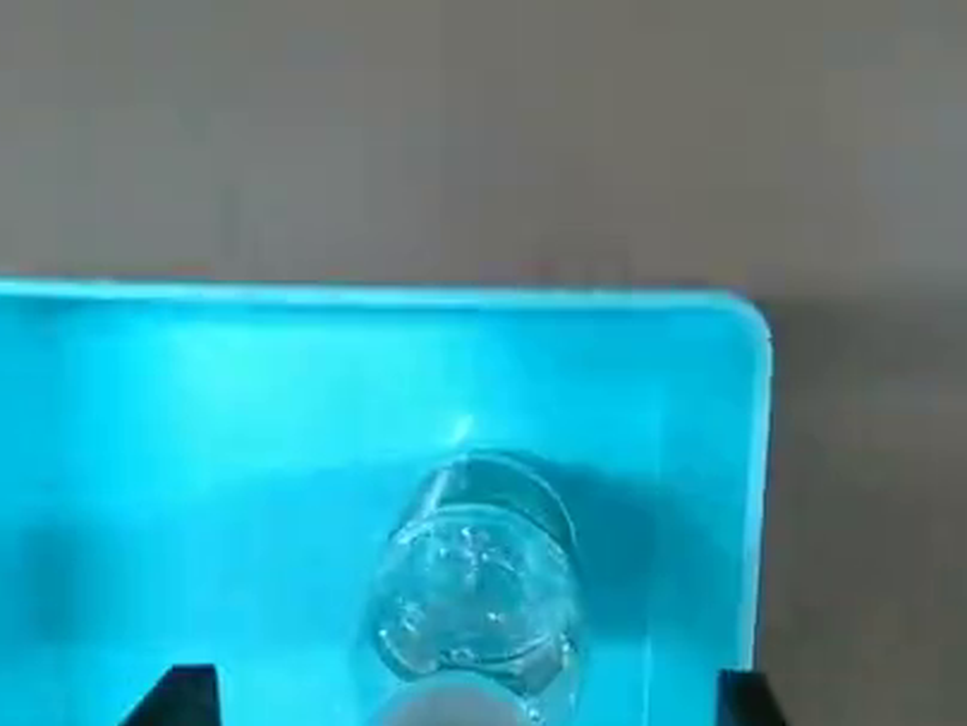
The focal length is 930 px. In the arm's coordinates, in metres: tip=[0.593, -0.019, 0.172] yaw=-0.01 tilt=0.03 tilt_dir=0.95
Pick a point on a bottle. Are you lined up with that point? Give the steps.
Bottle: at (470, 605)
Going straight down, the gripper lands at: (472, 689)
Gap right in the picture ~ -0.003 m
Gap up in the picture ~ -0.002 m
Picture right, in the arm's axes = (cos(yaw), sin(yaw)) = (cos(-0.01), sin(-0.01)) = (1.000, -0.010)
Picture up, in the arm's axes = (-sin(yaw), cos(yaw)) = (0.010, 1.000)
Move = gap right * picture right + gap up * picture up = -0.003 * (1.000, -0.010) + (-0.002) * (0.010, 1.000) = (-0.003, -0.002) m
Goal = tip + move = (0.593, -0.019) + (-0.003, -0.002) = (0.590, -0.021) m
Distance to move = sqrt((-0.003)**2 + (-0.002)**2) = 0.004 m
Lined up (within 0.02 m)? 0.004 < 0.02, so yes
